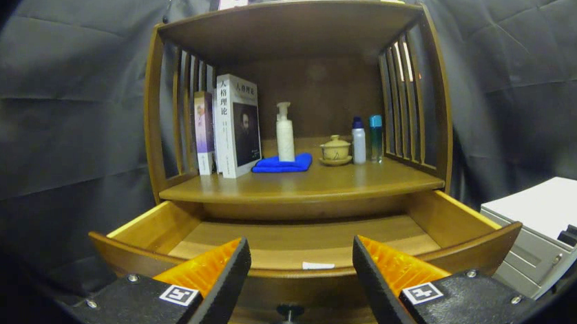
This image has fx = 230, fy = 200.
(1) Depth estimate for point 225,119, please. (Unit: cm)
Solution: It's roughly 48.9 cm from the lens.
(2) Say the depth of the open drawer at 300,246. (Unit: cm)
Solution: Estimated at 38.6 cm.
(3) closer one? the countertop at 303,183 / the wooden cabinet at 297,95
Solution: The countertop, I think.
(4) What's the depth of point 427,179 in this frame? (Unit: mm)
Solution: Estimated at 358 mm.
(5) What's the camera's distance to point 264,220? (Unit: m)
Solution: 0.507 m or so.
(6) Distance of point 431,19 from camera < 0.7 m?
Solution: Yes.
